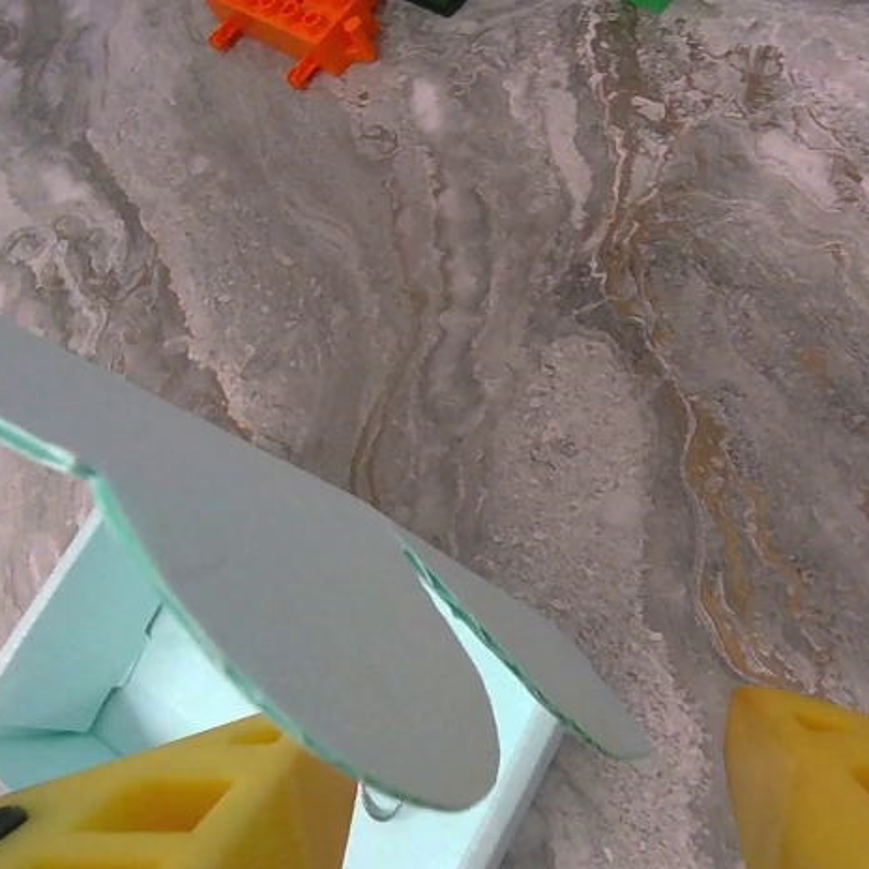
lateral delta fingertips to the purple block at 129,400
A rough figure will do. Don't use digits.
not in this picture
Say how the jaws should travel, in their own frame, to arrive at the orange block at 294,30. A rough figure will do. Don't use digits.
one hundred seven millimetres left, one hundred four millimetres up, three hundred six millimetres forward
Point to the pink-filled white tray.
not in the image
